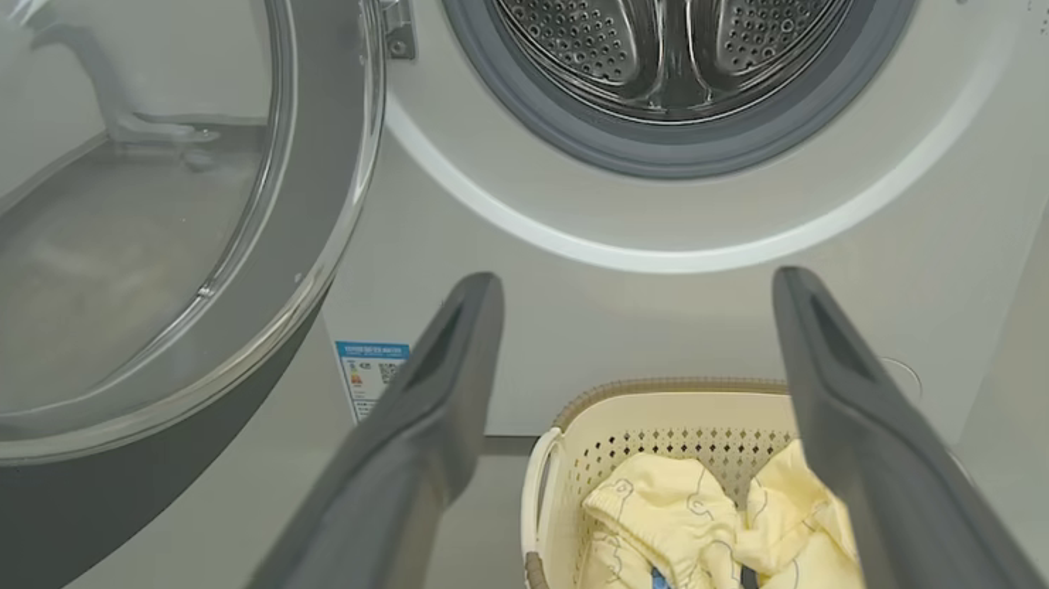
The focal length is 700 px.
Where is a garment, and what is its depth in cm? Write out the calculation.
Position in the image: (664, 511)
Edge pixels: (589, 546), (732, 559)
Span in pixels = sqrt((732 - 589)^2 + (559 - 546)^2) = 144 px
Physical span: about 10.6 cm
Depth = focal length * physical span / span in pixels = 700 * 10.6 / 144 = 51.5 cm
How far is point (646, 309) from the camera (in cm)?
58.0
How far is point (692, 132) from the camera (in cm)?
53.5
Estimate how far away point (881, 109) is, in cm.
51.3
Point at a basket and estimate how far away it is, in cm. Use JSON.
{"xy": [709, 419], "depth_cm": 56.9}
